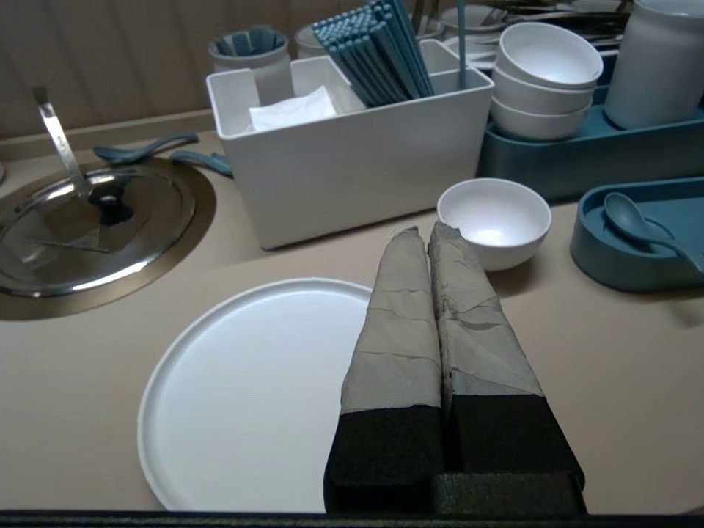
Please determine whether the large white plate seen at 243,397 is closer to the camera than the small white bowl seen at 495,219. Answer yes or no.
Yes.
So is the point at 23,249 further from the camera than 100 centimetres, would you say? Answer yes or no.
No.
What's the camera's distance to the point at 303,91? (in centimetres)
60.4 centimetres.
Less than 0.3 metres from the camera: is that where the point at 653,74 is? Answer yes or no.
No.
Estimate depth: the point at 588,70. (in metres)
0.500 metres.
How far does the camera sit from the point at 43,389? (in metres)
0.436 metres.
